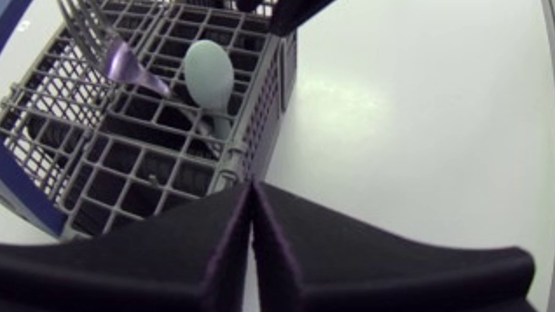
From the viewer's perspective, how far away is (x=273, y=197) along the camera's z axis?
9.3cm

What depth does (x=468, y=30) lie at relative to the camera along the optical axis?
0.378 m

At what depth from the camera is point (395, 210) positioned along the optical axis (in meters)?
0.294

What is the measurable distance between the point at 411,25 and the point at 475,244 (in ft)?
0.765

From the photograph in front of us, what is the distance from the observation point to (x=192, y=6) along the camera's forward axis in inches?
9.10

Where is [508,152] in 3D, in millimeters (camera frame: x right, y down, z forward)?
(206, 5, 311)

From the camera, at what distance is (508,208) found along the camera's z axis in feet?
0.945

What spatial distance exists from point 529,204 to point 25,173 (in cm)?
35.0

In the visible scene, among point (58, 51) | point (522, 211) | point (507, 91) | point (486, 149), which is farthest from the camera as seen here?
point (507, 91)

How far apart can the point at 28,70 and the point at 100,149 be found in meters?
0.085

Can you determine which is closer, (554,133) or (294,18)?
(294,18)

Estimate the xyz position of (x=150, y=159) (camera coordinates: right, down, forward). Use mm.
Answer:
(-59, 3, 181)

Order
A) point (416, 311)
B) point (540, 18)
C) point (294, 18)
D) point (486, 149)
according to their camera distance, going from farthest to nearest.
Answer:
1. point (540, 18)
2. point (486, 149)
3. point (294, 18)
4. point (416, 311)

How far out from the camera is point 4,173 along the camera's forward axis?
0.124 metres

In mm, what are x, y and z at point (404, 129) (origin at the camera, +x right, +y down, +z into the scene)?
(108, -20, 327)

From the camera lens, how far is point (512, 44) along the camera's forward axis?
36.9 centimetres

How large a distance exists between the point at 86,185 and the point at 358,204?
19.7 cm

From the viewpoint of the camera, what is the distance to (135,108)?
0.647 feet

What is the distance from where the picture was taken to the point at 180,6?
0.231m

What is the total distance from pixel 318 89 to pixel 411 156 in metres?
0.101

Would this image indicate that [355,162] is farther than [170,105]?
Yes

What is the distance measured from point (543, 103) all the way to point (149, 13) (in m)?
0.369

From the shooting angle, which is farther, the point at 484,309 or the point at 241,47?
the point at 241,47
